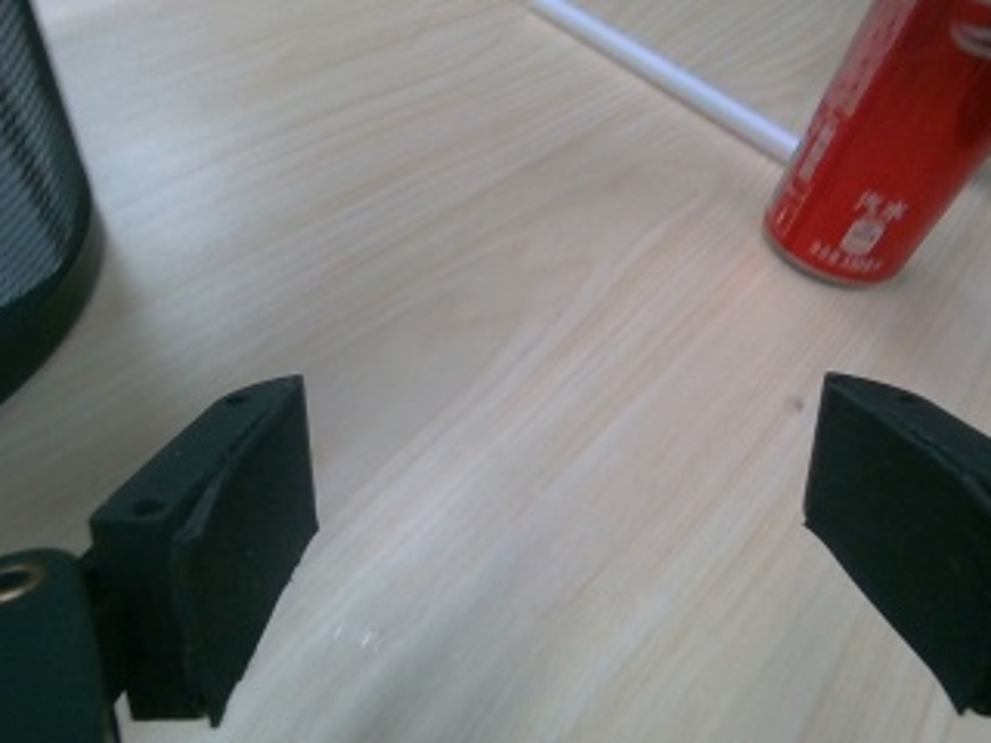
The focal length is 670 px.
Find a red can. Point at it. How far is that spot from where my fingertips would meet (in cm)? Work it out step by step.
Where the fingertips would meet: at (556, 410), depth: about 11.2 cm
Red can: at (949, 63), depth: about 19.0 cm
Forward = object depth - fingertip depth = 19.0 - 11.2 = 7.8 cm
Right of the fingertips: about 12.0 cm
Down from the fingertips: about -9.5 cm
Distance = sqrt(forward^2 + right^2 + down^2) = sqrt(7.8^2 + 12.0^2 + (-9.5)^2) = 17.2 cm
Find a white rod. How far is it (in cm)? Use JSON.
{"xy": [735, 116], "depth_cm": 31.6}
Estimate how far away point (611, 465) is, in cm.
19.1
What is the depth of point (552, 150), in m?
0.29
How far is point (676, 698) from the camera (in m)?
0.15
